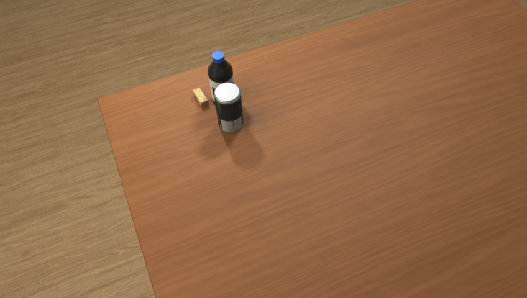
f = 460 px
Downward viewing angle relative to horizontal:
54 degrees
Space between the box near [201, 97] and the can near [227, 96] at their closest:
5.8 cm
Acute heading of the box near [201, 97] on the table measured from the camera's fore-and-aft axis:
28 degrees
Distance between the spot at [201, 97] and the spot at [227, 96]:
16.1 cm
